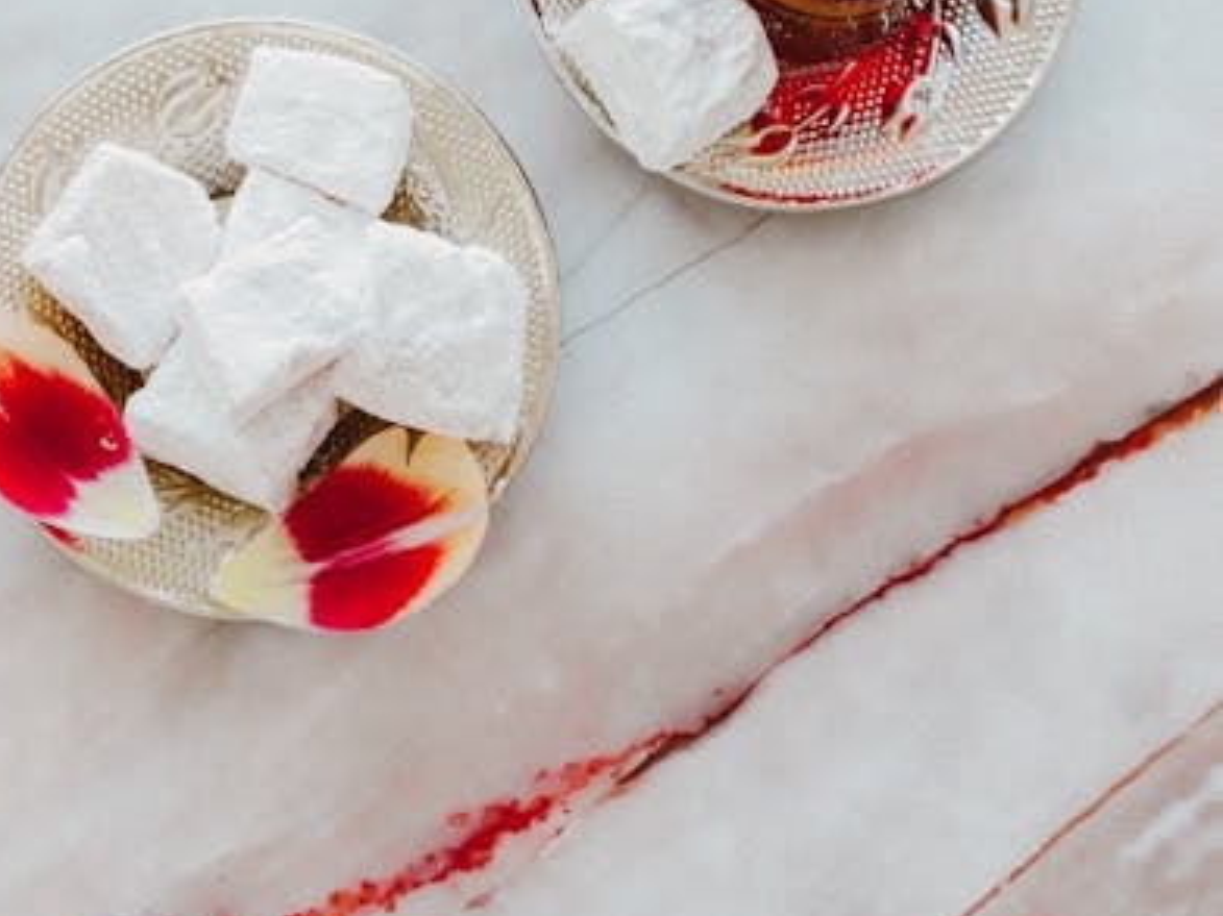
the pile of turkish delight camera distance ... 24 in
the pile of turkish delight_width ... 3 in
